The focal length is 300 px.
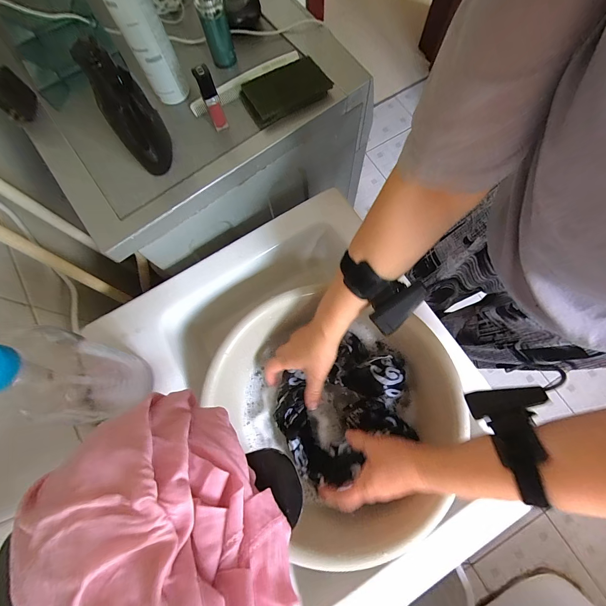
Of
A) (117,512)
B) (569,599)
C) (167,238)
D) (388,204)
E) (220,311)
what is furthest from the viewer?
(569,599)

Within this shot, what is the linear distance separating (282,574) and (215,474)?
0.056 metres

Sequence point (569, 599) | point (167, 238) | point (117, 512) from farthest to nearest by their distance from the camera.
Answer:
point (569, 599) → point (167, 238) → point (117, 512)

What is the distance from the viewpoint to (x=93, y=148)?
1.390ft

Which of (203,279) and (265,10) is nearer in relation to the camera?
(203,279)

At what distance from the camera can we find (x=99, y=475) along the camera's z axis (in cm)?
15.0

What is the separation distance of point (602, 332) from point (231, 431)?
410 millimetres

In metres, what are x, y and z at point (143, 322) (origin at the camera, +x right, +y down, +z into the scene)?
(-0.230, 0.028, 0.437)

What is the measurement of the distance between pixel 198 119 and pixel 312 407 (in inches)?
17.23

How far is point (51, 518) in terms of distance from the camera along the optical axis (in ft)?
0.457

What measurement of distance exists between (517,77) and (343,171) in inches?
16.33

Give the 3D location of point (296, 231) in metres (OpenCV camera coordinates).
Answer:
(-0.010, -0.109, 0.466)

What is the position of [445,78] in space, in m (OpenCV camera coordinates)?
(0.100, -0.159, 0.214)

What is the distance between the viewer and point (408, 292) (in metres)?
0.333

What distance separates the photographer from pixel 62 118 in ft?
1.435

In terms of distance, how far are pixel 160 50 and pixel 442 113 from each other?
0.361m

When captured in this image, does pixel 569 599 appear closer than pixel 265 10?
No

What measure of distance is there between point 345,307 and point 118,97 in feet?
1.083

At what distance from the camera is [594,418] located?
25.4cm

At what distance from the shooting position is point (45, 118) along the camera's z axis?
442 millimetres

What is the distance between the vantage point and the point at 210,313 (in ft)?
1.677

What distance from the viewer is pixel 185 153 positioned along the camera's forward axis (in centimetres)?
41.5

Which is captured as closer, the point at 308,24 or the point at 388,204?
the point at 388,204
